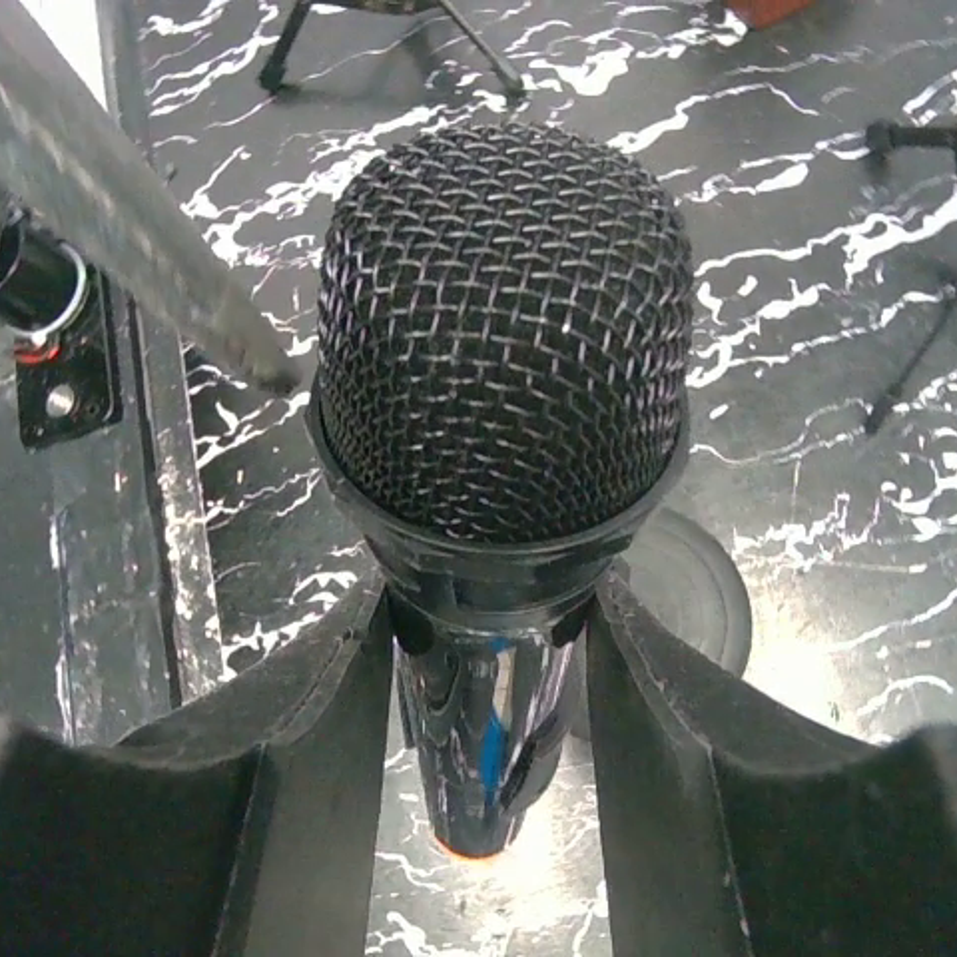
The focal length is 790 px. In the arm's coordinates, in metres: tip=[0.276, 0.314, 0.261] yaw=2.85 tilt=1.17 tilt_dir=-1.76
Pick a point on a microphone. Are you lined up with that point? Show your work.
Microphone: pixel (497, 417)
Spot straight below the gripper: (493, 590)
Gap right in the image ≈ 0.017 m
Gap up in the image ≈ 0.006 m
Image right, in the arm's axes = (cos(yaw), sin(yaw)) = (cos(2.85), sin(2.85)) = (-0.958, 0.287)
Image up, in the arm's axes = (-sin(yaw), cos(yaw)) = (-0.287, -0.958)
Move = gap right * image right + gap up * image up = 0.017 * (-0.958, 0.287) + 0.006 * (-0.287, -0.958) = (-0.018, -0.001) m
Goal = tip + move = (0.276, 0.314) + (-0.018, -0.001) = (0.258, 0.313) m
Length of the move = sqrt((-0.018)^2 + (-0.001)^2) = 0.018 m
Lined up (within 0.02 m)? 0.018 < 0.02, so yes
